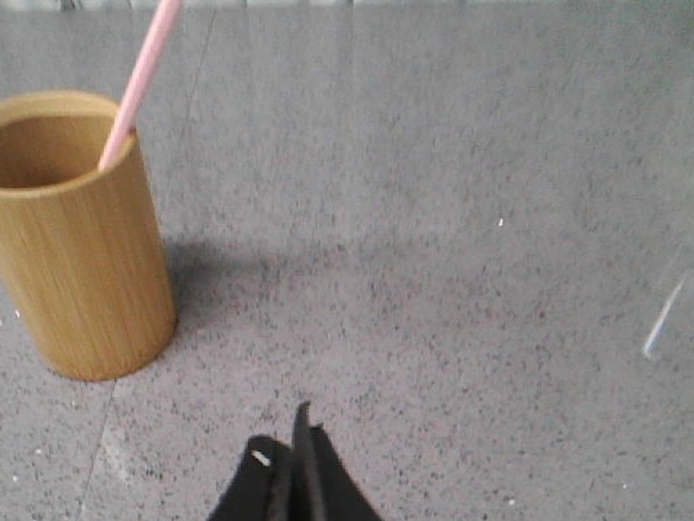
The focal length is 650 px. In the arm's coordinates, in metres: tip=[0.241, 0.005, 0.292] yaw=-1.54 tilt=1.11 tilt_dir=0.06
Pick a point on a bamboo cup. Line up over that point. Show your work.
Bamboo cup: at (69, 232)
Where the gripper would land: below the image
Offset right in the image ≈ -0.097 m
Offset up in the image ≈ 0.158 m
Image right, in the arm's axes = (cos(yaw), sin(yaw)) = (cos(-1.54), sin(-1.54)) = (0.031, -1.000)
Image up, in the arm's axes = (-sin(yaw), cos(yaw)) = (1.000, 0.031)
Move = offset right × image right + offset up × image up = -0.097 × (0.031, -1.000) + 0.158 × (1.000, 0.031) = (0.155, 0.102) m
New position = tip + move = (0.241, 0.005) + (0.155, 0.102) = (0.396, 0.107) m
Distance to move = √(0.155² + 0.102²) = 0.186 m
Already lined up (within 0.02 m)? 0.186 ≥ 0.02, so no
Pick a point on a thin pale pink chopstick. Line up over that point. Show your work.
Thin pale pink chopstick: at (155, 49)
Where the gripper would land: below the image
Offset right in the image ≈ -0.052 m
Offset up in the image ≈ 0.196 m
Image right, in the arm's axes = (cos(yaw), sin(yaw)) = (cos(-1.54), sin(-1.54)) = (0.031, -1.000)
Image up, in the arm's axes = (-sin(yaw), cos(yaw)) = (1.000, 0.031)
Move = offset right × image right + offset up × image up = -0.052 × (0.031, -1.000) + 0.196 × (1.000, 0.031) = (0.194, 0.058) m
New position = tip + move = (0.241, 0.005) + (0.194, 0.058) = (0.435, 0.063) m
Distance to move = √(0.194² + 0.058²) = 0.202 m
Already lined up (within 0.02 m)? 0.202 ≥ 0.02, so no
